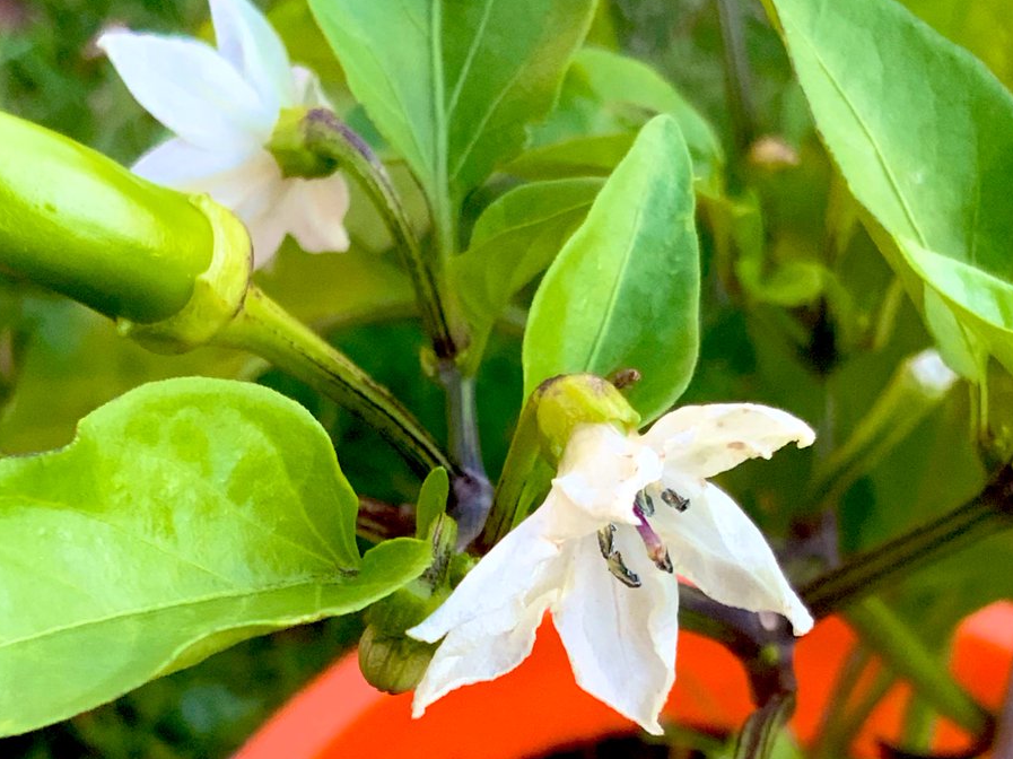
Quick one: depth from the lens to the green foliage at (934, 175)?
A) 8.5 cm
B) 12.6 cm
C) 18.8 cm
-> B
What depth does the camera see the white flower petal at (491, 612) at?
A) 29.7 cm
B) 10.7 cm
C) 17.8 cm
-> B
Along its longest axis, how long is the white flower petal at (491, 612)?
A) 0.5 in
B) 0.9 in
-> A
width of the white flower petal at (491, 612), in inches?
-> 0.2 in.
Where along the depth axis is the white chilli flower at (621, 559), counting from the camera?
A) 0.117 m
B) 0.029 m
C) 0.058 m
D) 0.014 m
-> A
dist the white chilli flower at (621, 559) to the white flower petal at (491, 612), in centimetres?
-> 1.3 cm.
